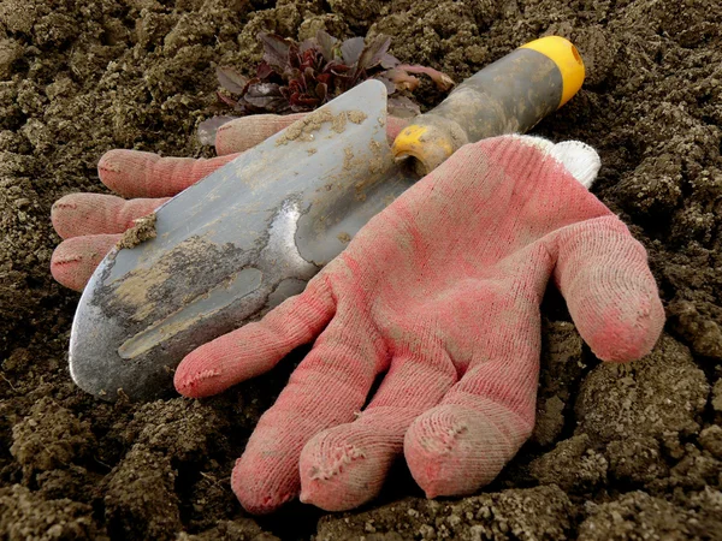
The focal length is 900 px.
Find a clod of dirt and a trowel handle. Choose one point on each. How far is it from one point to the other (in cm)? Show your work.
Clod of dirt: pixel (644, 396), depth ≈ 32.9 cm
Trowel handle: pixel (496, 101), depth ≈ 45.4 cm
Offset across the image ≈ 13.6 cm
Depth offset = 45.4 - 32.9 = 12.5 cm
Distance = √(offset across the image² + depth offset²) = √(13.6² + 12.5²) = 18.5 cm
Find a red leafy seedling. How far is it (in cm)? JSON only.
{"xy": [317, 76], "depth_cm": 47.6}
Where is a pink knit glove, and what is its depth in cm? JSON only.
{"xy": [432, 331], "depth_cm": 35.3}
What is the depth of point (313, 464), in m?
0.294
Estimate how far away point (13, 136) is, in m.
0.490
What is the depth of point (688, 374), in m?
0.329
